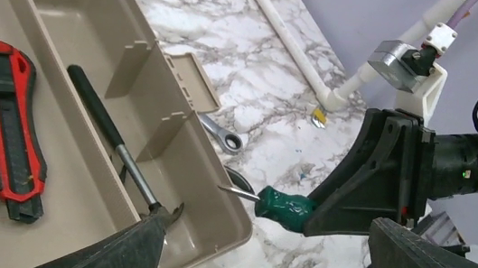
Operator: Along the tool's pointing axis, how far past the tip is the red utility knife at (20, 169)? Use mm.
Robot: ~88 mm.
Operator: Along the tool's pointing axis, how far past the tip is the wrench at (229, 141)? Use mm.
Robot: ~334 mm.
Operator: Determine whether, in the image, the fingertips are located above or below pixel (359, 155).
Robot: Below.
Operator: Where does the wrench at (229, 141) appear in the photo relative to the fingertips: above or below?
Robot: Above.
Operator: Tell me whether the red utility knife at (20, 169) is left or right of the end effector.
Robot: Left.
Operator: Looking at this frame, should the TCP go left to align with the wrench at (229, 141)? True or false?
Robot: True.
